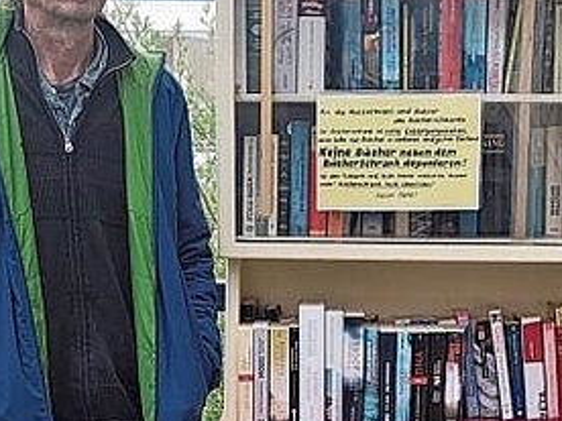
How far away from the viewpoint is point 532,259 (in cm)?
239

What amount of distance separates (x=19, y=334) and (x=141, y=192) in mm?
300

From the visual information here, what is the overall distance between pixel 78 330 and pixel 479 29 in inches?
35.5

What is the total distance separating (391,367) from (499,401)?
0.23 meters

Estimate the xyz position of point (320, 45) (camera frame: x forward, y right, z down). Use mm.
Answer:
(2413, 70, -295)

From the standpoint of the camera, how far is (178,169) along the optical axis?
223 centimetres

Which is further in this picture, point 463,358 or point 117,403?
point 463,358

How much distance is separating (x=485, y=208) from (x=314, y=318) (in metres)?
0.36

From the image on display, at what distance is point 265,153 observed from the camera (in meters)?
2.39

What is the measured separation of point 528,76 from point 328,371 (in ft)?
2.08

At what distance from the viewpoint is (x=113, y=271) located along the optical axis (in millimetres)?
2128

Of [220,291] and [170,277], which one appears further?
[220,291]

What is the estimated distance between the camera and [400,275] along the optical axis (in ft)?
8.67

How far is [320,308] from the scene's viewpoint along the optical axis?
8.01 ft

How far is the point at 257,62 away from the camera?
2.38 m

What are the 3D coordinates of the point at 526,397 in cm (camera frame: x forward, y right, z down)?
(251, 45, 34)

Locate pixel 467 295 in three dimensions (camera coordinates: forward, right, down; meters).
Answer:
(2.65, 0.36, 0.17)

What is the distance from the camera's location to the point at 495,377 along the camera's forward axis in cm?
251

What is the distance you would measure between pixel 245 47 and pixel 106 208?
426 millimetres

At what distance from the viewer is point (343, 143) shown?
2381 mm

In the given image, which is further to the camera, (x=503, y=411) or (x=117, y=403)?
(x=503, y=411)
